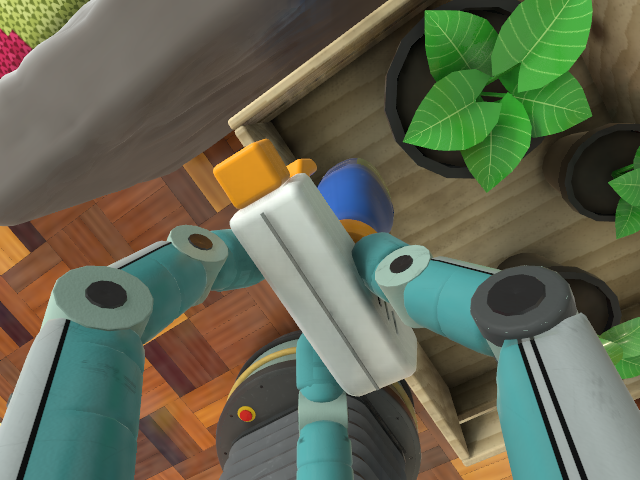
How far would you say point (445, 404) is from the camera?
323mm

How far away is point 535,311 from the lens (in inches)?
2.82

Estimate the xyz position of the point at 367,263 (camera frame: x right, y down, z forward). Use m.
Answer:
(0.014, 0.007, 0.118)

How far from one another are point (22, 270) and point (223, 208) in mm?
699

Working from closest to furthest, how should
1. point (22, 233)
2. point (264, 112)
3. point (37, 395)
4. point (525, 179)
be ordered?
point (37, 395)
point (264, 112)
point (525, 179)
point (22, 233)

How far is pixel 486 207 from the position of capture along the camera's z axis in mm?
323

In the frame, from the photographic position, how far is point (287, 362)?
102.1 cm

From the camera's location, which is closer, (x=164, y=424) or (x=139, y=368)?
(x=139, y=368)

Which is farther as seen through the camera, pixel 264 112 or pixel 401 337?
pixel 264 112

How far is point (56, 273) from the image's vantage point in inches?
49.91

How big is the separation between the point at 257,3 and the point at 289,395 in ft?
2.863

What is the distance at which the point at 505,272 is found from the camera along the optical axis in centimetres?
8.3

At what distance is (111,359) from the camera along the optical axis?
66mm

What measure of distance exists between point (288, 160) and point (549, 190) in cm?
20.2

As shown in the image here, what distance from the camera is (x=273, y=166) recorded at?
0.364 feet

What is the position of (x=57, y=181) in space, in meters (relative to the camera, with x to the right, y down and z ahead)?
(-0.336, -0.075, 0.520)

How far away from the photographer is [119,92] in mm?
460

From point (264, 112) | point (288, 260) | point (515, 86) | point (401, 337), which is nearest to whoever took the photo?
point (288, 260)

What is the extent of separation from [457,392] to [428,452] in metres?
1.148

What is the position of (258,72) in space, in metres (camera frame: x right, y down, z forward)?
(-0.092, -0.250, 0.607)

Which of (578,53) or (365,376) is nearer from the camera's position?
(365,376)

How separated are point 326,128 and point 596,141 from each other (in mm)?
180

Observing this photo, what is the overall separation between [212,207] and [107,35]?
2.374 ft
